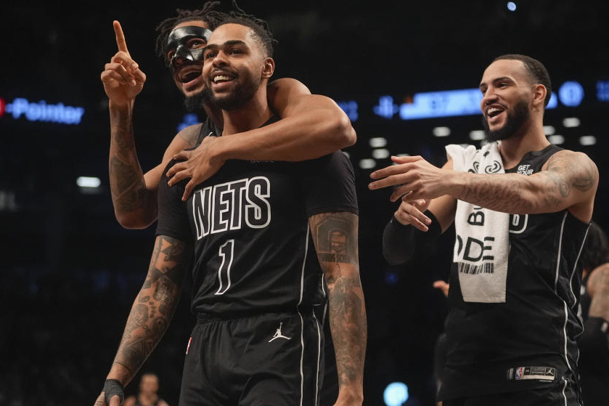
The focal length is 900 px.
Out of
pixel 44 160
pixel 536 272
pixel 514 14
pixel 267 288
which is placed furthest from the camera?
pixel 44 160

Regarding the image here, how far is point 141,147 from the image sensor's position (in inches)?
917

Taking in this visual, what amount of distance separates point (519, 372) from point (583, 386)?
211 cm

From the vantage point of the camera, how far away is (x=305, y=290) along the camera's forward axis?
3.04 metres

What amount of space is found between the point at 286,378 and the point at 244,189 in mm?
677

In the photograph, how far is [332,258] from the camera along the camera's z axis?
3.01m

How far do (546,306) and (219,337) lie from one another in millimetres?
1331

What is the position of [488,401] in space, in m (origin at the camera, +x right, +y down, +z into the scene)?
(0.71, 0.77, 3.49)

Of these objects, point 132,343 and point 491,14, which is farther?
point 491,14

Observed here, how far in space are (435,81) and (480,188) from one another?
1874 cm

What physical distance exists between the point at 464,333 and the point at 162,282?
121cm

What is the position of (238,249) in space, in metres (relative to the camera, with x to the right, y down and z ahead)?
(-0.23, 0.16, 3.09)

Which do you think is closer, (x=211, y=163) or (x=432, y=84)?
(x=211, y=163)

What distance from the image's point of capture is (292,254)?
3.06 meters

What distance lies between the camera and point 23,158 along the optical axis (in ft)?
79.3

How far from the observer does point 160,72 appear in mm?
21859

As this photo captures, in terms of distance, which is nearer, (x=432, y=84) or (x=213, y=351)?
(x=213, y=351)

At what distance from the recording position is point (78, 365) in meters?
20.4

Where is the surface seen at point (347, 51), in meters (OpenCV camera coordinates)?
(1.05, -3.73, 22.15)

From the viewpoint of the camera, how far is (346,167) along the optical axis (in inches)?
127

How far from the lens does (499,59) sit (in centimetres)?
393

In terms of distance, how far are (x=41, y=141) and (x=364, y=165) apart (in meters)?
8.45

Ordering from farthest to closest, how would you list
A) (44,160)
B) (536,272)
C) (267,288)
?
(44,160), (536,272), (267,288)
